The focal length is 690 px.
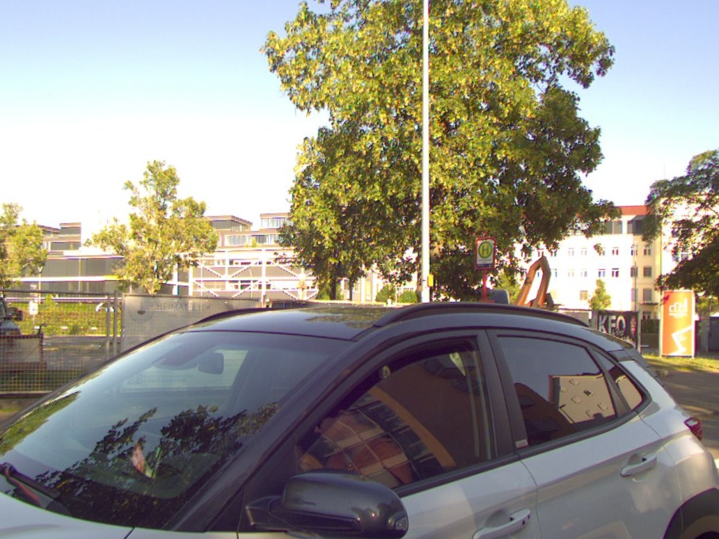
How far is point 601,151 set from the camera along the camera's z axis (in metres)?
16.2

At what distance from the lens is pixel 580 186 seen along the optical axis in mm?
17862

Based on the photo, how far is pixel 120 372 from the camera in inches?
94.3

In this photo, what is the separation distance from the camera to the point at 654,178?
142 ft

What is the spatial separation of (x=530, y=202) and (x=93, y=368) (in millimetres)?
17140

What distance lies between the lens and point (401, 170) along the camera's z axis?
17.5 meters

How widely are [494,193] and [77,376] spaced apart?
14.1 meters

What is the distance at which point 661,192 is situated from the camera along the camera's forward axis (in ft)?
139

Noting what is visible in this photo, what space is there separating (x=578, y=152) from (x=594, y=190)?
7.78 ft

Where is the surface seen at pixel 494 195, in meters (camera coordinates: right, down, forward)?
(2.90, -1.55, 15.96)

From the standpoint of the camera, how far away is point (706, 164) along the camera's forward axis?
144 feet

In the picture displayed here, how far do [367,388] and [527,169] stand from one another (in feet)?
41.9

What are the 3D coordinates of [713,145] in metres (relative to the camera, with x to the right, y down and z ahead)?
(19.57, -6.57, 42.45)

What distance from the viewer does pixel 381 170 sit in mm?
16718

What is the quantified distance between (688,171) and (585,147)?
98.2 ft

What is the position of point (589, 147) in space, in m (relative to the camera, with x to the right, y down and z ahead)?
(4.99, -2.56, 16.33)

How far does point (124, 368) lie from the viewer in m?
2.39

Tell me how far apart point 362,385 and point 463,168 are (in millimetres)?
13272
